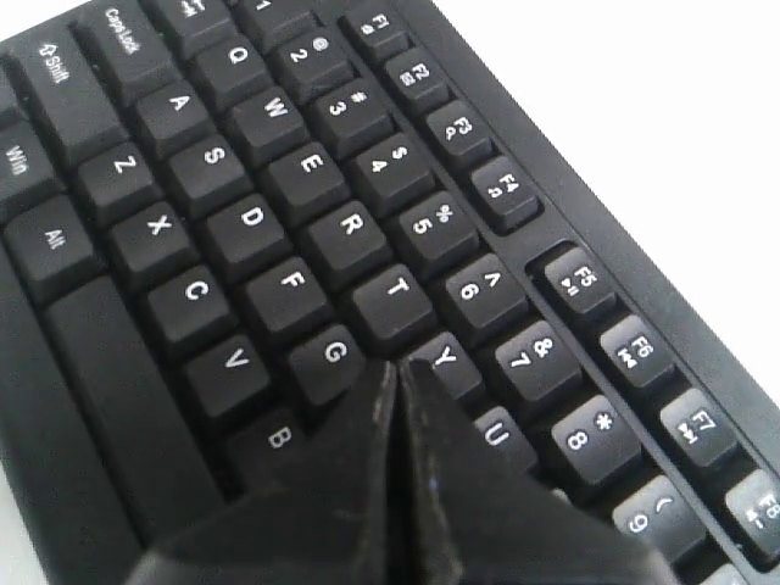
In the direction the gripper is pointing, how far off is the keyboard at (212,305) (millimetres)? Estimated 20 millimetres.
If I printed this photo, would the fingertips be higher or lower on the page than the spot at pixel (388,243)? The fingertips are lower in the photo.
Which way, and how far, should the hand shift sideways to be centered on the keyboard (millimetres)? 40 millimetres to the left or so.
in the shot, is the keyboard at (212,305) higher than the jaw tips Yes.
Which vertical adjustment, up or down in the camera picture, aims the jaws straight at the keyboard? Up, in the image.
